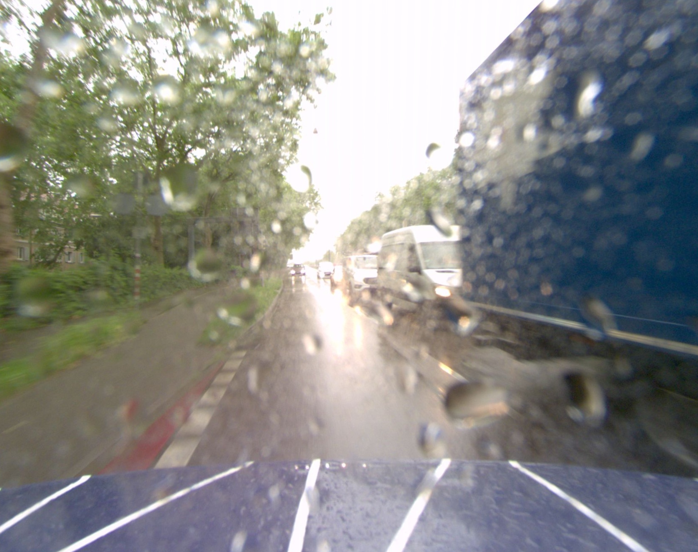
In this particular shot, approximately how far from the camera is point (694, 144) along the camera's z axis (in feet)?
7.65

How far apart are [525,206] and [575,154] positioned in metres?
0.70

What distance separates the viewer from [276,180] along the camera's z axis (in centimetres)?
2942

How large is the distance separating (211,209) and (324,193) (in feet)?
72.5

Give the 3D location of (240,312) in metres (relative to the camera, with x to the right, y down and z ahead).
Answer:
(-3.17, 1.05, 10.80)

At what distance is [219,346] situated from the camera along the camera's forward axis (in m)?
7.36

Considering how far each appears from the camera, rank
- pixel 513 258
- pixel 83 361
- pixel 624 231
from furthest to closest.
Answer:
pixel 83 361 → pixel 513 258 → pixel 624 231

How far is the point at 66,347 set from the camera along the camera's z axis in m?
6.02

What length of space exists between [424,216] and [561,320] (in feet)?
188

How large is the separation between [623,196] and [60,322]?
36.5 feet

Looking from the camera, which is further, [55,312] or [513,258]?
[55,312]

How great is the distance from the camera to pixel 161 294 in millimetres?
17023

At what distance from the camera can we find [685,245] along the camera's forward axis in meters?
2.42

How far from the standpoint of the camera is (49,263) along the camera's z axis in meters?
35.7

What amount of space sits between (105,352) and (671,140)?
8.24 metres

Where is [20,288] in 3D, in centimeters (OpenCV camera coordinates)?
(-759, 30, 822)

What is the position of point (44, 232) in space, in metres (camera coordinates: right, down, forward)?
(-27.28, -3.88, 31.82)

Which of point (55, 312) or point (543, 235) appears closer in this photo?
point (543, 235)

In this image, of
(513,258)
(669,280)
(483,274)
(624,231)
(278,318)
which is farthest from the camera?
(278,318)

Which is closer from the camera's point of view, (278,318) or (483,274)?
(483,274)

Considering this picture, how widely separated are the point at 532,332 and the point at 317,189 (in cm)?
4821

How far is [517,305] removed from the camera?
4070 millimetres

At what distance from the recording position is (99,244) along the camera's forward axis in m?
40.5
